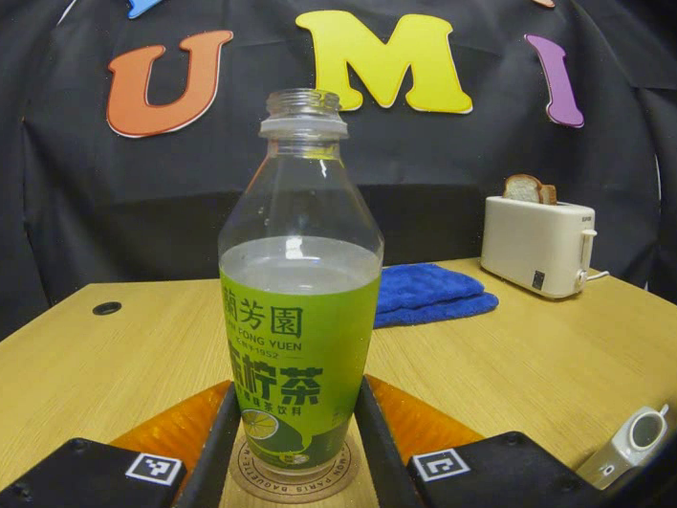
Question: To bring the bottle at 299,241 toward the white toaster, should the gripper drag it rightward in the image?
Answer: yes

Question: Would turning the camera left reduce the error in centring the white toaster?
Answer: no

